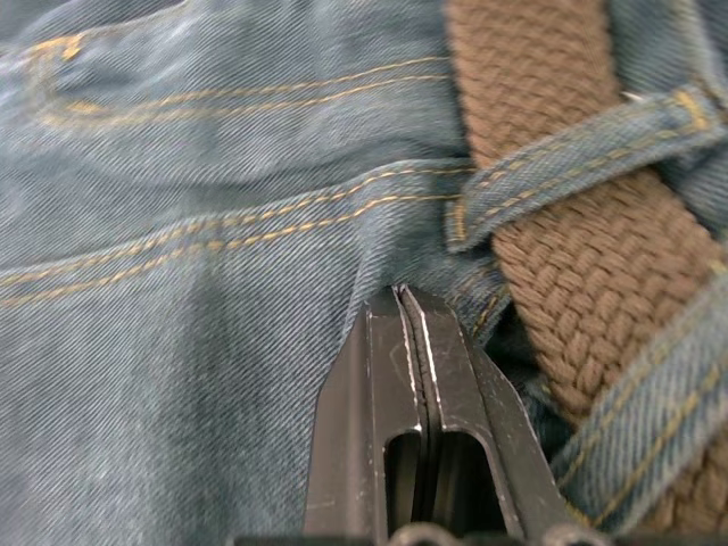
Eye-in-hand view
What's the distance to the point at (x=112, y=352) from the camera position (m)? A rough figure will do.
0.10

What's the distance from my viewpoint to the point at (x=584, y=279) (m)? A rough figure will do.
0.08

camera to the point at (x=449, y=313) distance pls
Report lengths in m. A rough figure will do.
0.07

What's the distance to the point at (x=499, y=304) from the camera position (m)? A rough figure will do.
0.09

